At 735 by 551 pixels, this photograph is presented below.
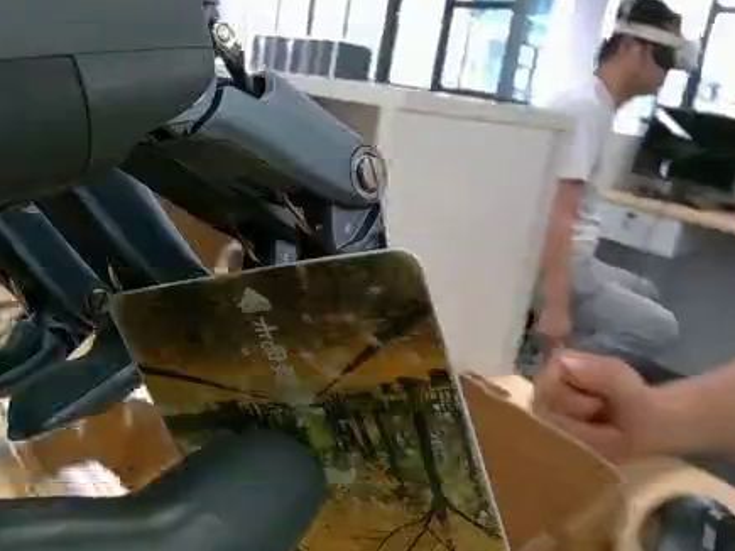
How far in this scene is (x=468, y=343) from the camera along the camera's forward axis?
0.70 meters

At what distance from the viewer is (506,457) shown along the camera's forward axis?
1.019ft

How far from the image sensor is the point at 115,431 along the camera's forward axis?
370mm

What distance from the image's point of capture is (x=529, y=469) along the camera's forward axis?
0.30 m

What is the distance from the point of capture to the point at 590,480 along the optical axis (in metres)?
0.28

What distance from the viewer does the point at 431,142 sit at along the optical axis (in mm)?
605

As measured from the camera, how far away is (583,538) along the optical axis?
25.5 centimetres

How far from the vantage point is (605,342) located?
1872 mm

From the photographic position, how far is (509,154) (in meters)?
0.66
